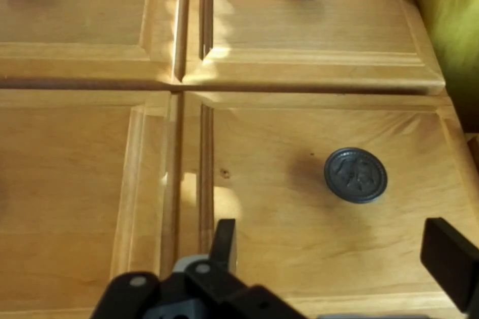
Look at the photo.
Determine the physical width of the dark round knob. Something like 31 mm.
